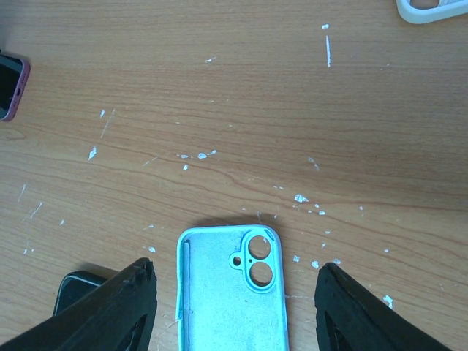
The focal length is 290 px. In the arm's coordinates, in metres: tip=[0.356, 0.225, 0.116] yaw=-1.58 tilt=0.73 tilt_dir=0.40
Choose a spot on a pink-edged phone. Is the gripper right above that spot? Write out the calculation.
Pink-edged phone: at (15, 69)
Spot straight below the gripper: (291, 248)
Gap right in the image ≈ -0.288 m
Gap up in the image ≈ 0.183 m
Image right, in the arm's axes = (cos(yaw), sin(yaw)) = (cos(-1.58), sin(-1.58)) = (-0.009, -1.000)
Image up, in the arm's axes = (-sin(yaw), cos(yaw)) = (1.000, -0.009)
Move = gap right · image right + gap up · image up = -0.288 · (-0.009, -1.000) + 0.183 · (1.000, -0.009) = (0.186, 0.286) m
Target = tip + move = (0.356, 0.225) + (0.186, 0.286) = (0.542, 0.511) m
Distance to move = √(0.186² + 0.286²) = 0.341 m
Lined up (within 0.02 m)? 0.341 ≥ 0.02, so no
